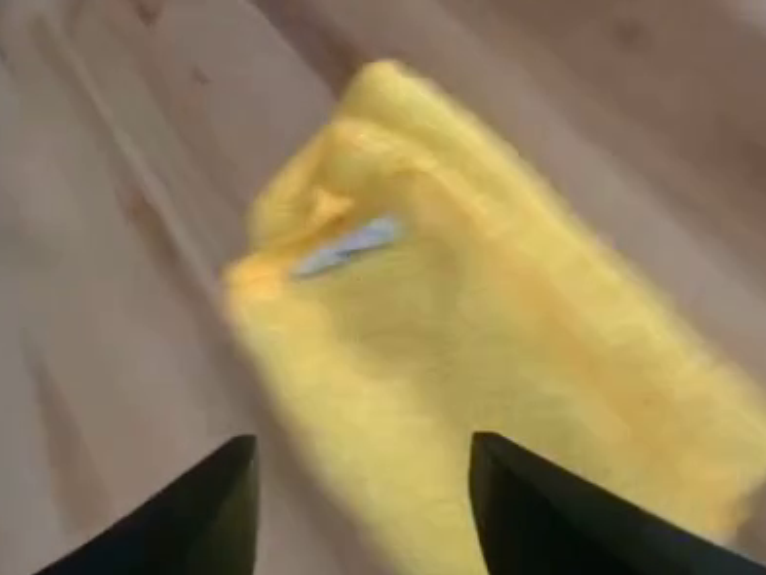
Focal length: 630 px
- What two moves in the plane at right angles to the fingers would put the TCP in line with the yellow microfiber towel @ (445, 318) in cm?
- 2.8 cm to the right and 0.1 cm up in the gripper's own frame.
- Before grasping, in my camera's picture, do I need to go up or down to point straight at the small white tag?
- Camera frame says up.
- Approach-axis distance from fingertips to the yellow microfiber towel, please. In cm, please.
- About 8.0 cm.
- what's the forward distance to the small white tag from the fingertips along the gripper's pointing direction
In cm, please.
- Estimated 10.3 cm.
